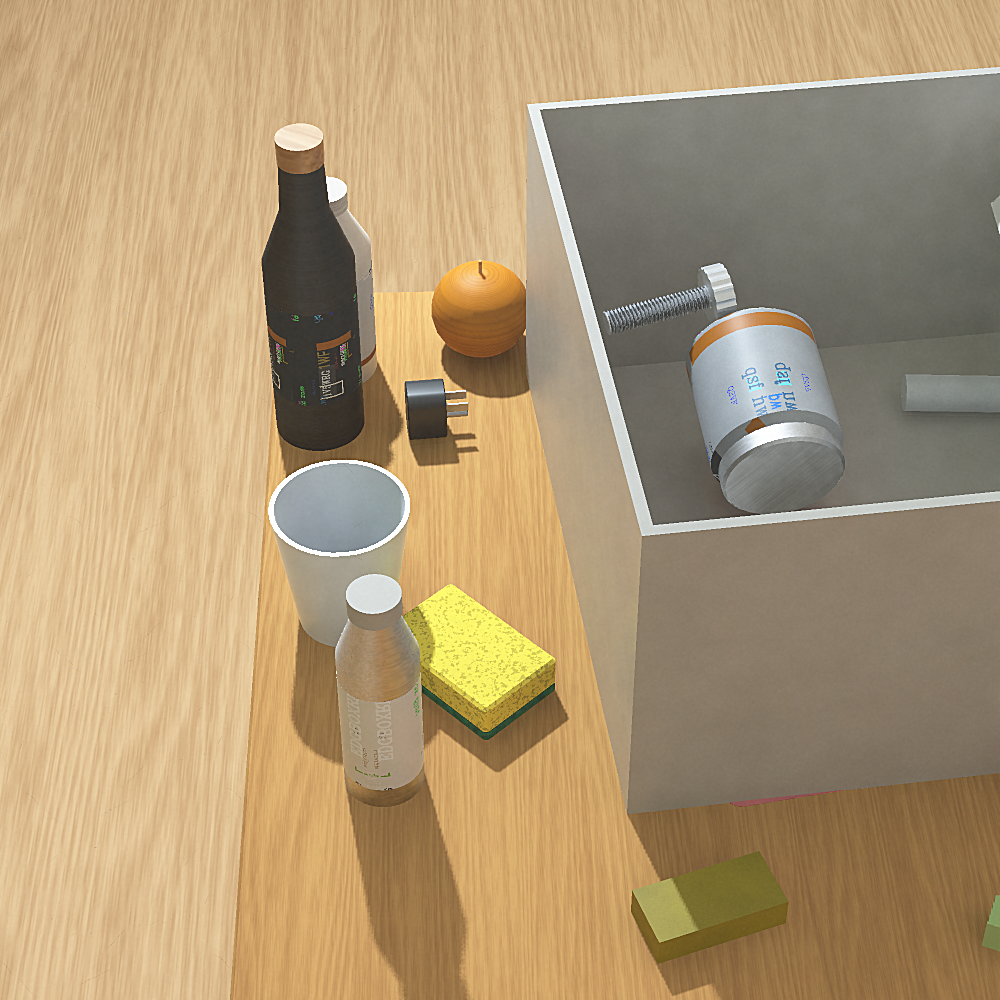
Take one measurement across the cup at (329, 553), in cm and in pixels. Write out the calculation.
Physical span ≈ 7.7 cm
Endpoints: (284, 567), (406, 530)
Apparent span = √((406 - 284)² + (567 - 530)²) = 127 px
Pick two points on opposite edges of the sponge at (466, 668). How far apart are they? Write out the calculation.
Physical span ≈ 6.4 cm
Endpoints: (439, 705), (502, 621)
Apparent span = √((502 - 439)² + (705 - 621)²) = 105 px
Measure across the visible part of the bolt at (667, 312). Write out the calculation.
Physical span ≈ 7.0 cm
Endpoints: (630, 329), (732, 284)
Apparent span = √((732 - 630)² + (329 - 284)²) = 111 px
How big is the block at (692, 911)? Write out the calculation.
Physical span ≈ 8.0 cm
Endpoints: (640, 928), (778, 884)
Apparent span = √((778 - 640)² + (928 - 884)²) = 145 px
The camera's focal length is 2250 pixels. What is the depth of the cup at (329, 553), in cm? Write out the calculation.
Depth = focal length × physical span / apparent span = 2250 × 7.7 / 127 = 136.4 cm
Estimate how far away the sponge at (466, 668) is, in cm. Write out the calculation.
Depth = focal length × physical span / apparent span = 2250 × 6.4 / 105 = 137.1 cm
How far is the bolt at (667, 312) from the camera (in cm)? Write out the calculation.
Depth = focal length × physical span / apparent span = 2250 × 7.0 / 111 = 141.9 cm
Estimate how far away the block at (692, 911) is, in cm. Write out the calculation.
Depth = focal length × physical span / apparent span = 2250 × 8.0 / 145 = 124.1 cm
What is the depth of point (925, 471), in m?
1.493
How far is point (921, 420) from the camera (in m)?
1.531
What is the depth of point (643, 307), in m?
1.430
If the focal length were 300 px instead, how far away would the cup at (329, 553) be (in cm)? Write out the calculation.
Depth = focal length × physical span / apparent span = 300 × 7.7 / 127 = 18.2 cm
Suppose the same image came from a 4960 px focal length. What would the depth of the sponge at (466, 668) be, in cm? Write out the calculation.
Depth = focal length × physical span / apparent span = 4960 × 6.4 / 105 = 302.3 cm
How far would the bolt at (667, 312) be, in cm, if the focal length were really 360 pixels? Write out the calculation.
Depth = focal length × physical span / apparent span = 360 × 7.0 / 111 = 22.7 cm
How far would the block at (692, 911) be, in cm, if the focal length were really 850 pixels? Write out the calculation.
Depth = focal length × physical span / apparent span = 850 × 8.0 / 145 = 46.9 cm
